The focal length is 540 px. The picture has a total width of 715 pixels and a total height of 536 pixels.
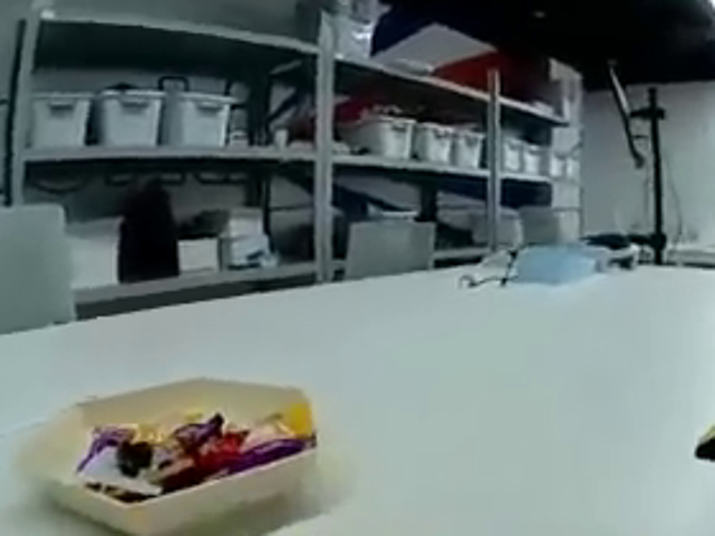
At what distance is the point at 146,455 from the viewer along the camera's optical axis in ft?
0.869

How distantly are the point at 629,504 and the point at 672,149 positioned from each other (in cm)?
587.1

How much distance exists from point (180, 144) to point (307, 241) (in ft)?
4.150

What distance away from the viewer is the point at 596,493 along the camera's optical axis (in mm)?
263

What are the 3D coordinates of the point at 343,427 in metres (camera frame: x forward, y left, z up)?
(0.403, 0.013, -0.121)

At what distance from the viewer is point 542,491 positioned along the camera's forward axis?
0.903ft

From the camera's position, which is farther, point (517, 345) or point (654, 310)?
point (654, 310)

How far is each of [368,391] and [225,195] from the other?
2613mm

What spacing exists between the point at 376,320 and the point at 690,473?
0.617m

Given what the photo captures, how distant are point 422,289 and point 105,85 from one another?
2064mm

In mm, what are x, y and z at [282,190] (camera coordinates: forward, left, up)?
(3156, 452, 457)

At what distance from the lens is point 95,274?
7.015 ft

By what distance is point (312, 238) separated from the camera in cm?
329.0

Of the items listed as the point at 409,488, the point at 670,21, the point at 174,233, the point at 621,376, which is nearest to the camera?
the point at 409,488

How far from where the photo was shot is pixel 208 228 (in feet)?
8.748

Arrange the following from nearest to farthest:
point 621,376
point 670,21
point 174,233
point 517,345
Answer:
point 621,376
point 517,345
point 174,233
point 670,21

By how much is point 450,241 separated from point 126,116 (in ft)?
8.343

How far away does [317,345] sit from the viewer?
2.287ft

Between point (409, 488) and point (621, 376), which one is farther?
point (621, 376)

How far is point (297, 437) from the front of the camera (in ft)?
0.972

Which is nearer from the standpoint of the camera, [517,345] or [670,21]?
[517,345]

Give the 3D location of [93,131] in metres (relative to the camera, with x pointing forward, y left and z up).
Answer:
(2.027, 1.127, 0.577)

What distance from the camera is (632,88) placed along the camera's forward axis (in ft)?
17.447
